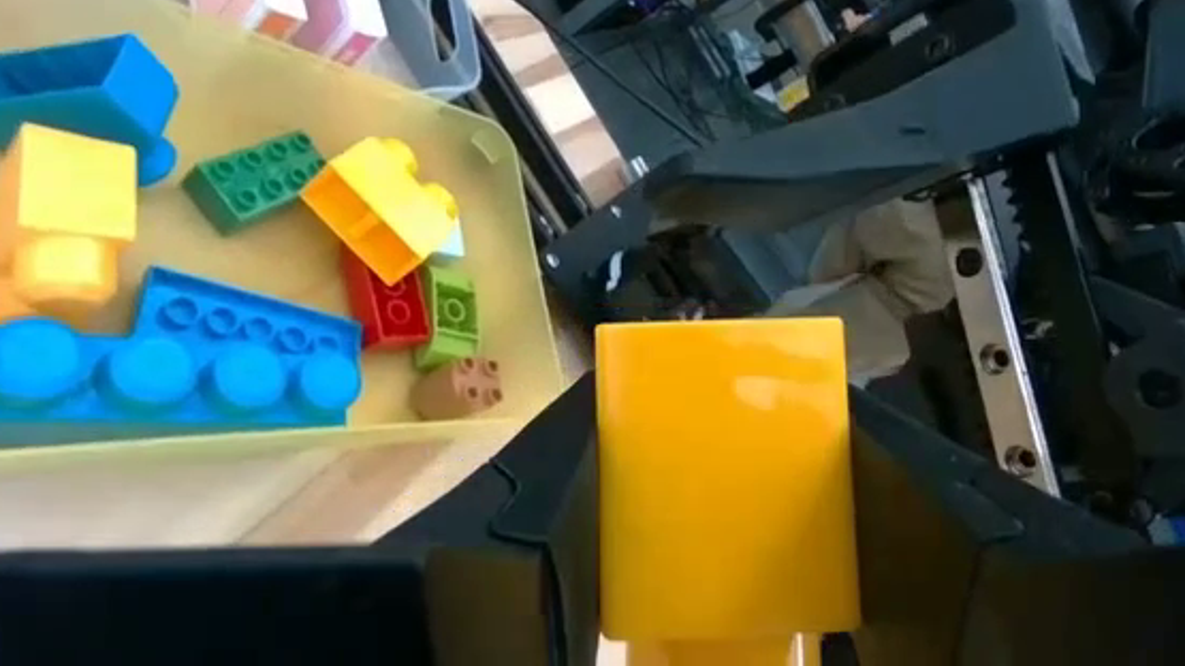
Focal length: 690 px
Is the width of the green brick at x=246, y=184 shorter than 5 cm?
Yes.
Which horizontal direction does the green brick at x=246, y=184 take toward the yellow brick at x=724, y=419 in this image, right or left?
Right.
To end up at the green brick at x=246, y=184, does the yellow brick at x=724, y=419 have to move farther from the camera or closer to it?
Farther.
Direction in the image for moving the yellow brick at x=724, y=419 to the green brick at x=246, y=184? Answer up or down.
Up.
